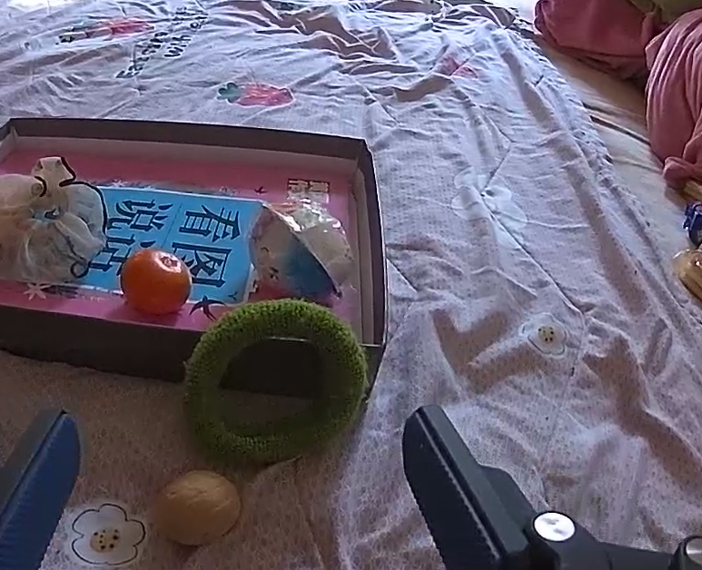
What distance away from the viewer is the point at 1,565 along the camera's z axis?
6.5 cm

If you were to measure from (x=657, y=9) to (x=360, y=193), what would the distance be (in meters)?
0.737

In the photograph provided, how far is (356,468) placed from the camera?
238 millimetres

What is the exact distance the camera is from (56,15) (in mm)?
634

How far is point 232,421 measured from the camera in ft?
0.808

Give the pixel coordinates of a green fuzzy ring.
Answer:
(274,393)

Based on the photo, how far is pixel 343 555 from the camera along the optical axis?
20.5 cm

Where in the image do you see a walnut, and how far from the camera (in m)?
(199, 506), 0.193 m

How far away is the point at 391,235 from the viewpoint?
386mm

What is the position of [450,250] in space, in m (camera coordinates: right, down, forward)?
(0.069, -0.023, 0.379)

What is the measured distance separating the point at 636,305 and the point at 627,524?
0.168 meters

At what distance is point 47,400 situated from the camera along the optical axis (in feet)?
0.758

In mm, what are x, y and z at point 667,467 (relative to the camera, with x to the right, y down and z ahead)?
(182, 100, 265)

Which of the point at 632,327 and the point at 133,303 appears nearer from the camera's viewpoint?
the point at 133,303

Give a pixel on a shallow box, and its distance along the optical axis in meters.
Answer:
(34, 334), 0.239 meters

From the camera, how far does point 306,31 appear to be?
0.707 metres

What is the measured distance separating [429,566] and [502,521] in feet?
0.485

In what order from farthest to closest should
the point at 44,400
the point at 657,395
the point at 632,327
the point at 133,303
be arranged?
the point at 632,327 > the point at 657,395 > the point at 133,303 > the point at 44,400

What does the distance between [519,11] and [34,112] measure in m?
0.934

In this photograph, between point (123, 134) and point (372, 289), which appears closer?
point (372, 289)
